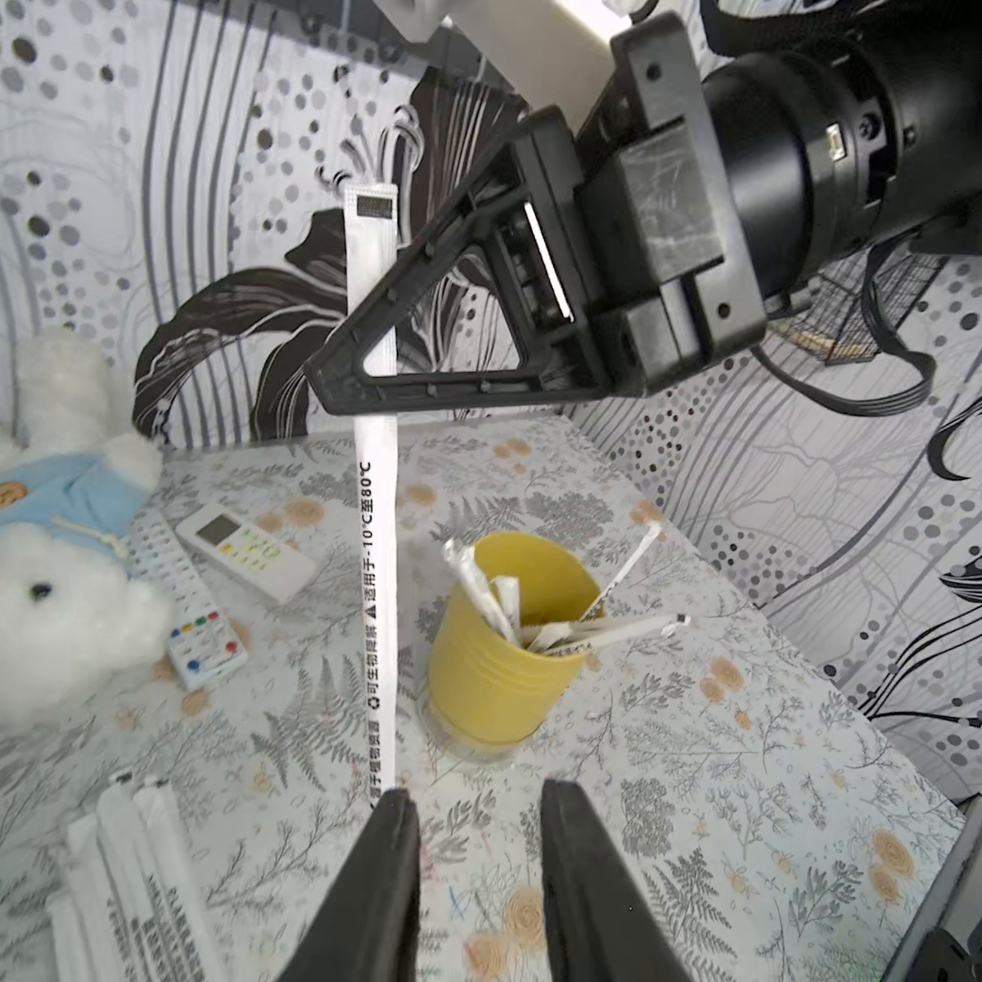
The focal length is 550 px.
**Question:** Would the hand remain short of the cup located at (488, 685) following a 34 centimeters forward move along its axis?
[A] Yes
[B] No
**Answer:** [B]

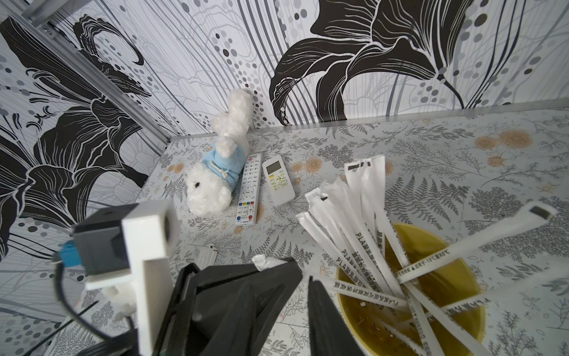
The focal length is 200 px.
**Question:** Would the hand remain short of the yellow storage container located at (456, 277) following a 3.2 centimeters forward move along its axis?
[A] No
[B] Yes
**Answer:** [B]

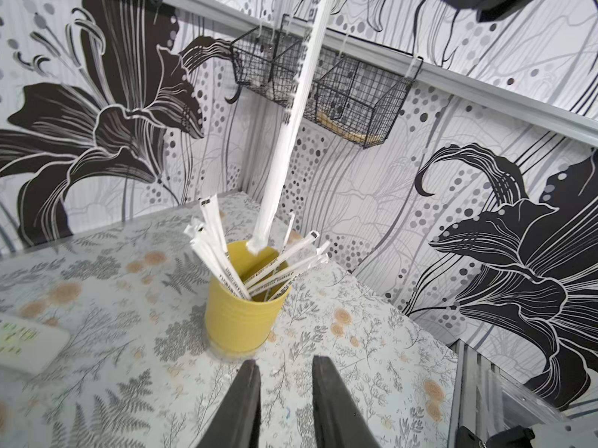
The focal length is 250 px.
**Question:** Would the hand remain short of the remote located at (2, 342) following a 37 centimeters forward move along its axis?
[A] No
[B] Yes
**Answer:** [A]

